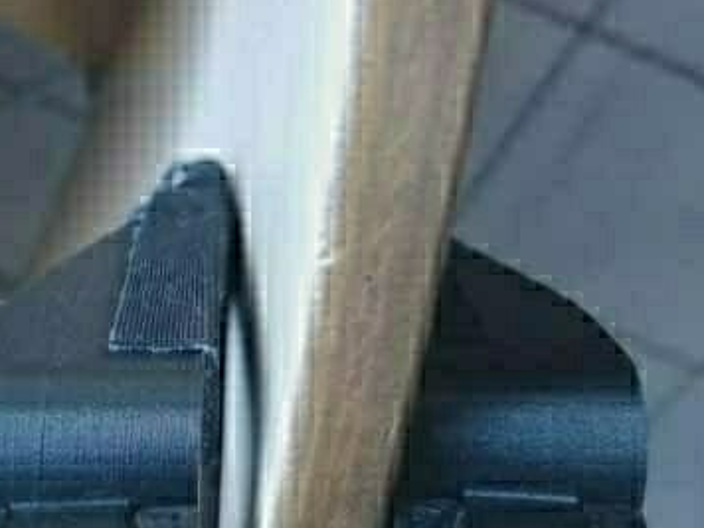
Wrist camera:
The spot at column 8, row 184 lies at roughly 1.20 metres from the camera.
Along the camera's viewing axis, the spot at column 697, row 402 is 1.34 metres out.
The offset in depth of the spot at column 16, row 269 relative to the spot at column 608, row 111 is 0.19 metres.
Seen from the camera, the spot at column 617, row 258 lies at a depth of 1.21 metres.
From the viewpoint of this photo, the spot at column 649, row 48 is 1.04 metres away.
